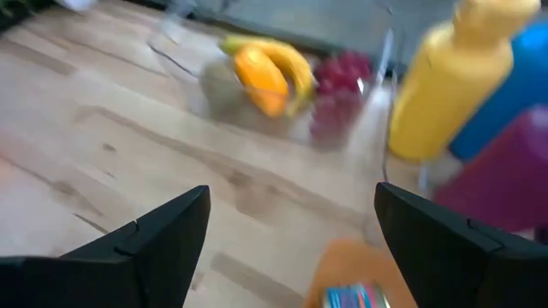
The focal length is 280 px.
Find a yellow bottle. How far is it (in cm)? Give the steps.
Location: (437, 81)
Edge pixels: (416, 52), (494, 91)
Size in pixels = √((494 − 416)² + (91 − 52)²) = 87 px
Physical size ≈ 7.1 cm
Depth = focal length × physical size / size in pixels = 280 × 7.1 / 87 = 22.9 cm
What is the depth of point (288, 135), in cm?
35.8
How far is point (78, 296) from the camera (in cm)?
4.3
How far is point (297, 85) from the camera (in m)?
0.364
